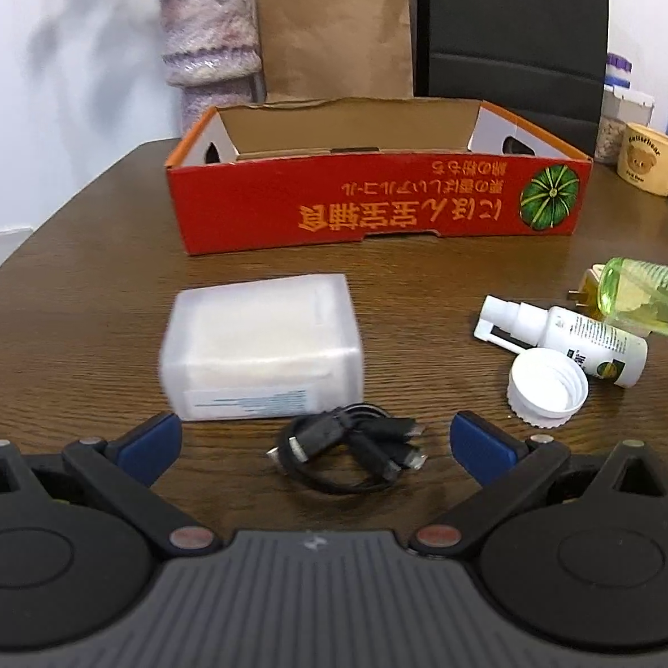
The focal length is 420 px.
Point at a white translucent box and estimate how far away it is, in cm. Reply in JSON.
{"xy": [277, 347], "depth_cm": 16.5}
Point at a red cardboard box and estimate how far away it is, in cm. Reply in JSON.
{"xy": [283, 174], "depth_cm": 26.8}
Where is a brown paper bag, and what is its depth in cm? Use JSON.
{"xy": [333, 18], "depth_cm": 46.0}
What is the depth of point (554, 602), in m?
0.039
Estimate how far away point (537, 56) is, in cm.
41.6
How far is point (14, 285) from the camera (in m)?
0.295
